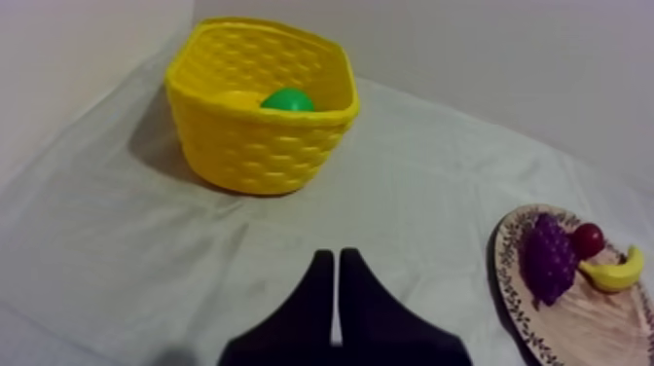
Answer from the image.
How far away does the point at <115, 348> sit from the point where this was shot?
~9.2 in

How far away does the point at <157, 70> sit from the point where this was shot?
~20.8 in

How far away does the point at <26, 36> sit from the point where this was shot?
~10.4 in

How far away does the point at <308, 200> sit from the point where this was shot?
~16.2 in

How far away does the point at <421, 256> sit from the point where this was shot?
~15.4 in

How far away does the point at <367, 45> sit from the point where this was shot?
~25.3 in

